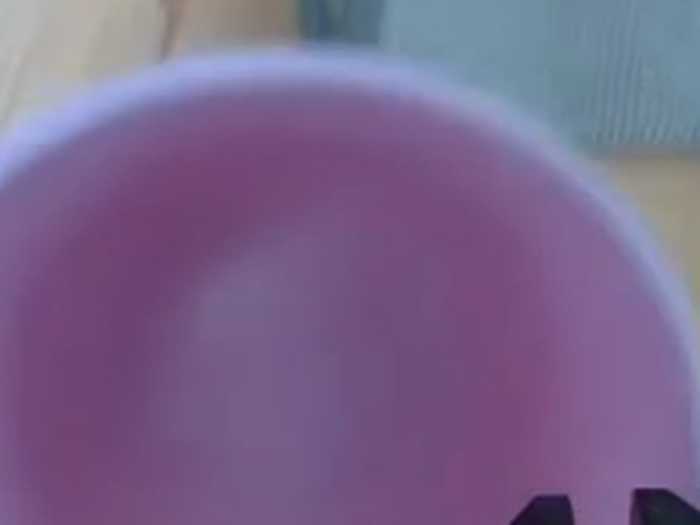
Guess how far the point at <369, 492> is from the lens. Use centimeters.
It's 17 cm away.
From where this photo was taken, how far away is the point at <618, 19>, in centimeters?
Close to 17 cm.
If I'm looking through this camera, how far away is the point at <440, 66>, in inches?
About 7 in from the camera.
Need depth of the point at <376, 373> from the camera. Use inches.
About 7 in from the camera.
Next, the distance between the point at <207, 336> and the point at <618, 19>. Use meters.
approx 0.09 m
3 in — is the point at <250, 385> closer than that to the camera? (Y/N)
N
